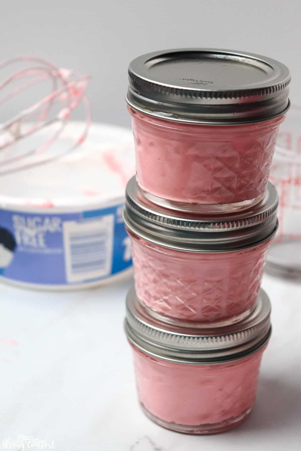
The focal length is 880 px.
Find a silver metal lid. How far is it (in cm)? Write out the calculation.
Location: (209, 86)
Edge pixels: (129, 81), (287, 90)
Span in pixels = √((287 − 129)² + (90 − 81)²) = 158 px
Actual span ≈ 7.1 cm
Depth = focal length × actual span ÷ span in pixels = 880 × 7.1 ÷ 158 = 39.5 cm
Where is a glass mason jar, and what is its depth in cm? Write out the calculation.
Location: (206, 126)
Edge pixels: (191, 209), (218, 50)
Span in pixels = √((218 − 191)² + (209 − 50)²) = 161 px
Actual span ≈ 7.4 cm
Depth = focal length × actual span ÷ span in pixels = 880 × 7.4 ÷ 161 = 40.4 cm
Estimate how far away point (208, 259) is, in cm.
41.8
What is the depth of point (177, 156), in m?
0.40
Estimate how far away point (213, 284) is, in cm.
42.7
